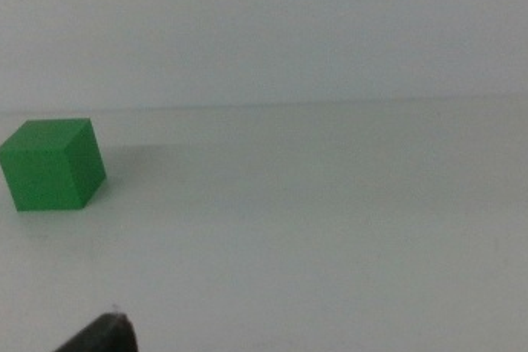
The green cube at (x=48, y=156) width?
Approximately 0.072 metres
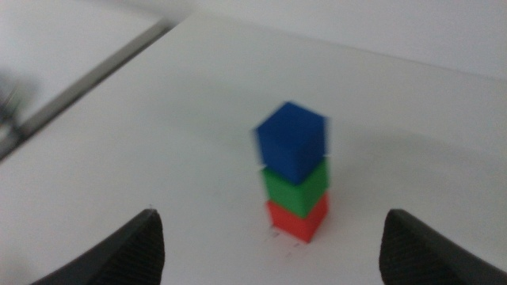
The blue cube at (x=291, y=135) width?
Approximately 0.064 metres
